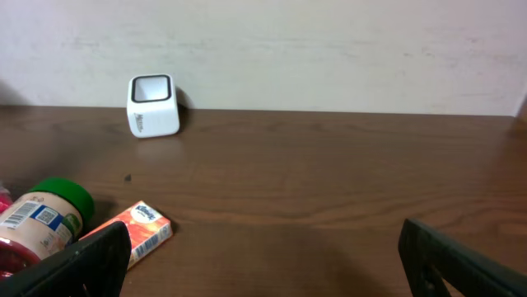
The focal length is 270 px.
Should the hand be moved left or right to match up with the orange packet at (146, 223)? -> left
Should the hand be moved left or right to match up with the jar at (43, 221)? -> left
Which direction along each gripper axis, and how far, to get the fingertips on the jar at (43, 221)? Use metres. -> left by 0.199 metres; down by 0.090 metres; forward by 0.117 metres
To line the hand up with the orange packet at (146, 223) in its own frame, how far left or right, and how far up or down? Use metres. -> left by 0.121 metres; down by 0.118 metres
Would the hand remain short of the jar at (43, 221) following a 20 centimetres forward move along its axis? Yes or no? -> no
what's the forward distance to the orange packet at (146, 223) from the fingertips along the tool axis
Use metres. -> around 0.149 metres
